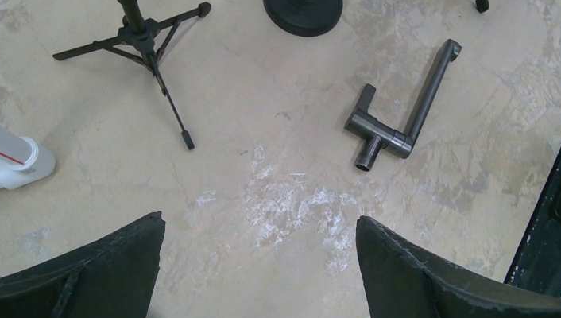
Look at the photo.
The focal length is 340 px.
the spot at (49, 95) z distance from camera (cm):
38
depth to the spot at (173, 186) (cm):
38
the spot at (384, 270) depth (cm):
11
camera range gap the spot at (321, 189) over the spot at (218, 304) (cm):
5
